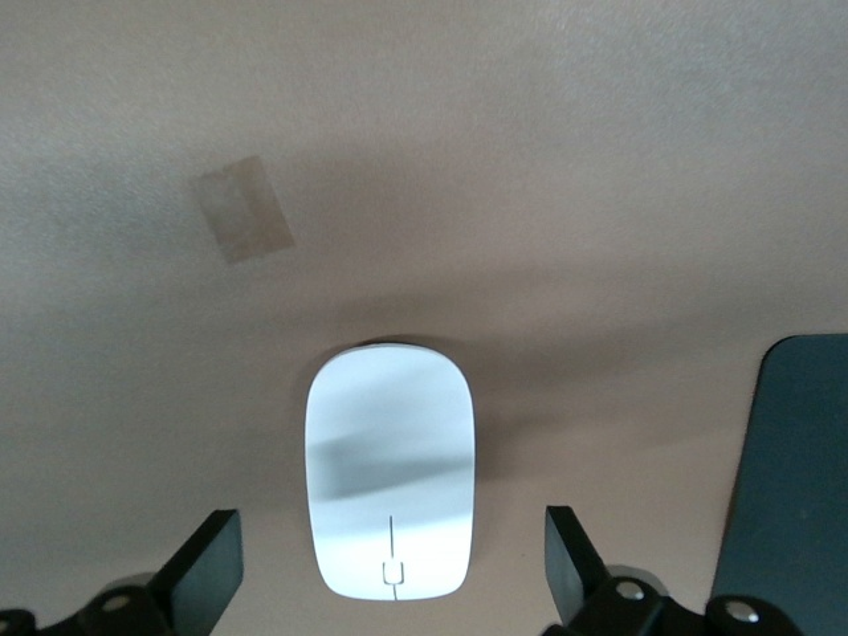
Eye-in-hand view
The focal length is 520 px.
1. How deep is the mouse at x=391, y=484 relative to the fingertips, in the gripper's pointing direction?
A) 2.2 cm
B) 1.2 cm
A
